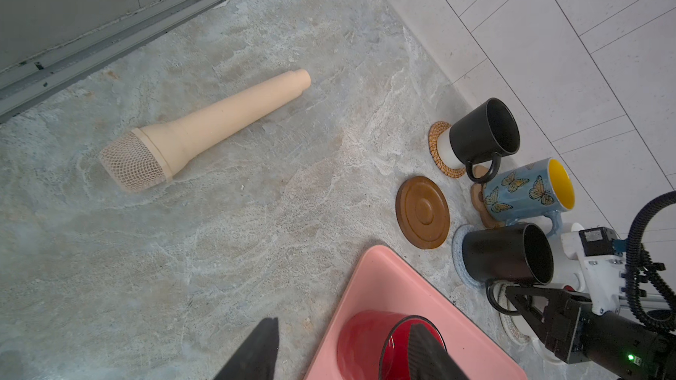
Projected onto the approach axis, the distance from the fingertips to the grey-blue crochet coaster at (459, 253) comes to 27.4 centimetres.
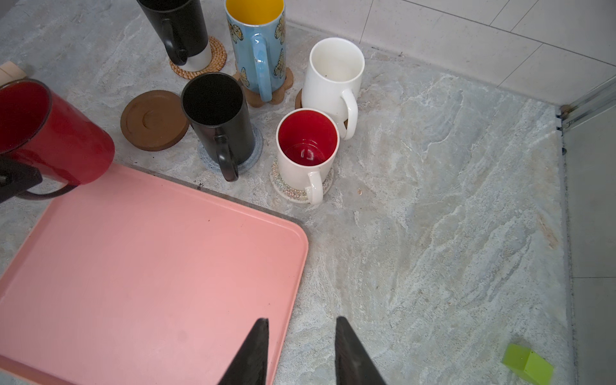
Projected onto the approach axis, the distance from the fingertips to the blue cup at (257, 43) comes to 29.8 centimetres.
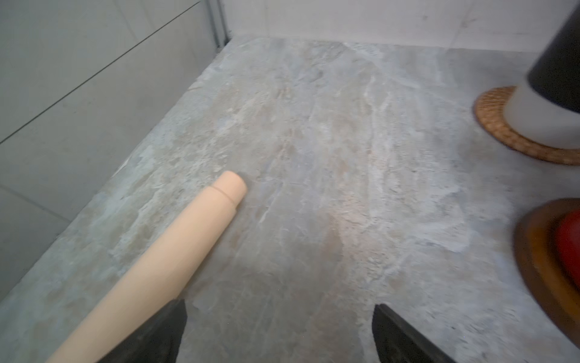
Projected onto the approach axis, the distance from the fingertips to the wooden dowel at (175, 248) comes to 4.3 centimetres.
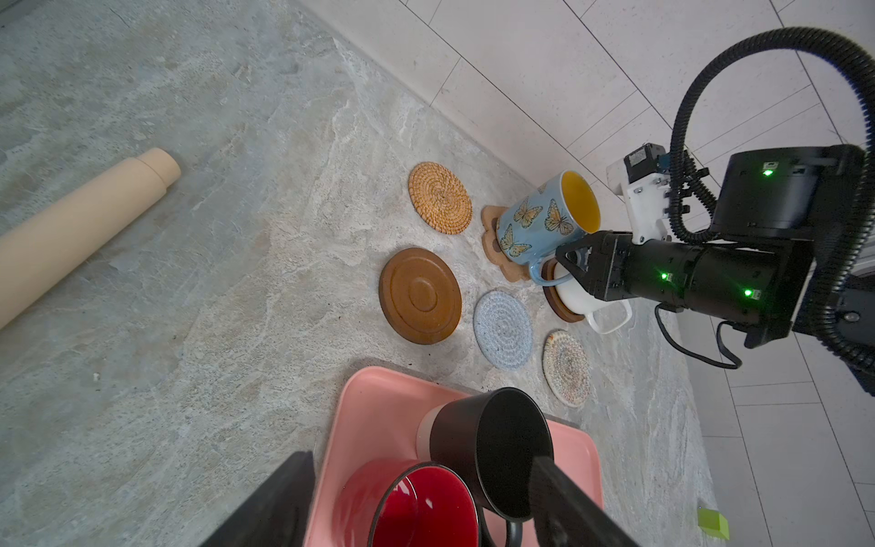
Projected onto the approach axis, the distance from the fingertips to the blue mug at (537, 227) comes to 33.5 centimetres.
